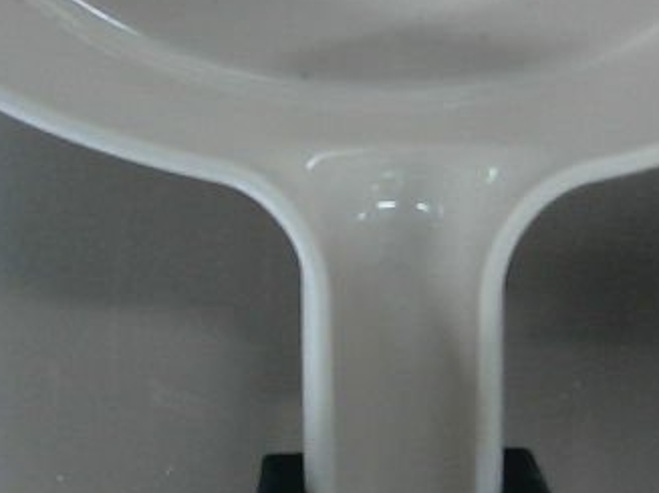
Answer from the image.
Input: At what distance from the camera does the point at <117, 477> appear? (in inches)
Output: 9.1 inches
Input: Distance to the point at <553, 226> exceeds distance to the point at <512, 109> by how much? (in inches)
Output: 1.6 inches
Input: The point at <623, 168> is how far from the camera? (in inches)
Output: 5.4 inches
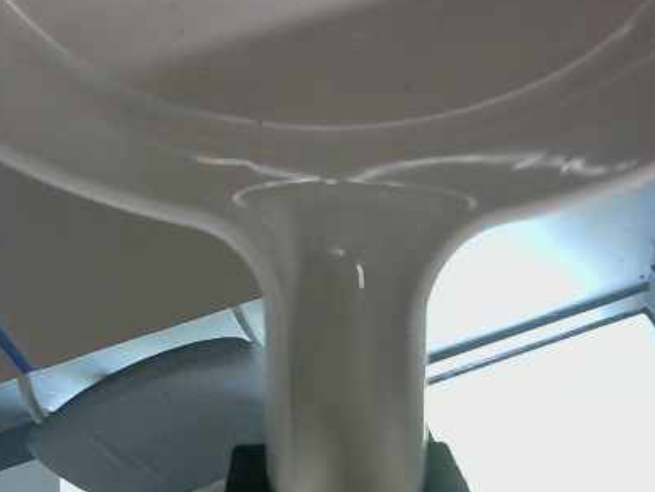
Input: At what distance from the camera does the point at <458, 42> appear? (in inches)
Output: 7.6 inches
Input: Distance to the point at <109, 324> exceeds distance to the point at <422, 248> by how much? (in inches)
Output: 17.3 inches
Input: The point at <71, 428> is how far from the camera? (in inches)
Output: 48.8 inches
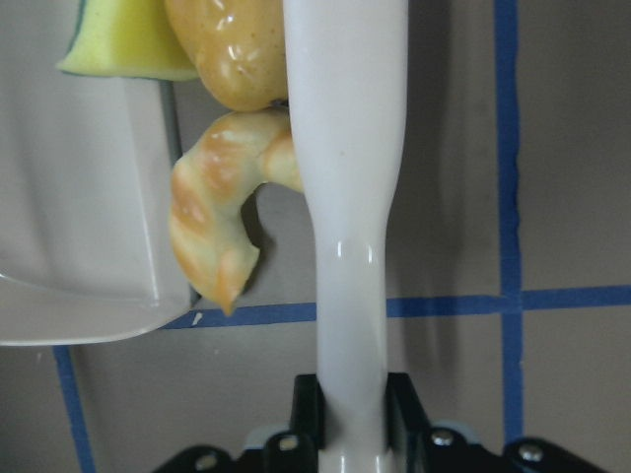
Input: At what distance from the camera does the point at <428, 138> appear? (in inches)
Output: 8.1 inches
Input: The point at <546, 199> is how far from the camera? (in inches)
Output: 8.1 inches
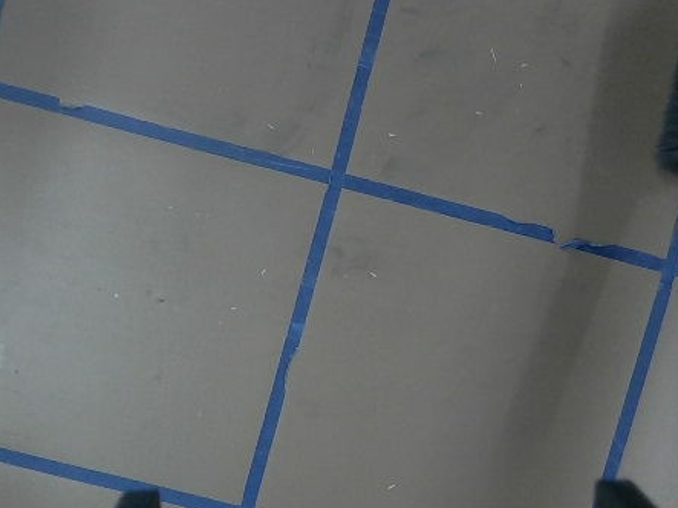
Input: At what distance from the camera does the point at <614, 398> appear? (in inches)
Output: 19.6 inches
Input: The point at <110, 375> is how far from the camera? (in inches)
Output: 18.8 inches
